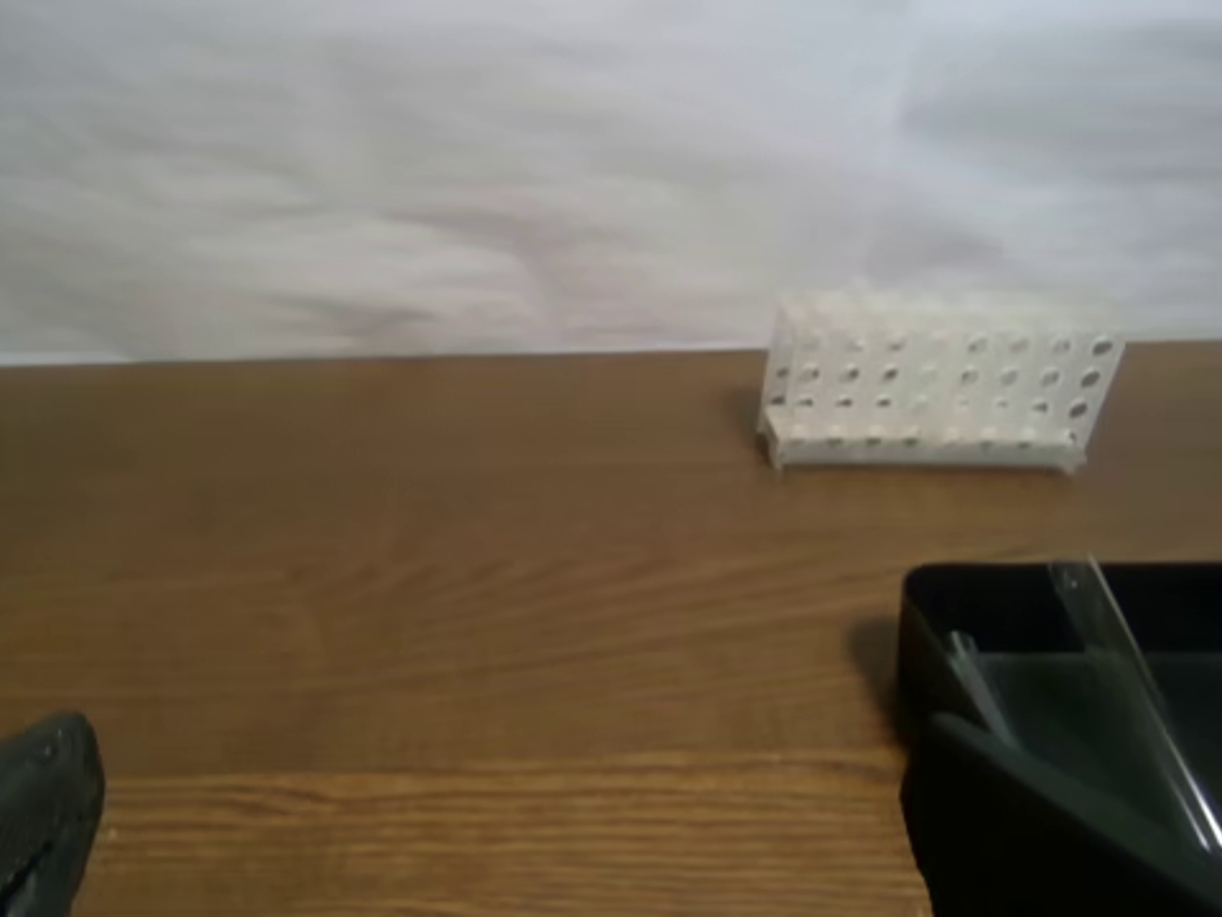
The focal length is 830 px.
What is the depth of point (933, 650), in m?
0.303
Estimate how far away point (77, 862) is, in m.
0.094
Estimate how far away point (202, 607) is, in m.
0.387
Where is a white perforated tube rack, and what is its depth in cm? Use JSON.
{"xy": [940, 380], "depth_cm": 45.9}
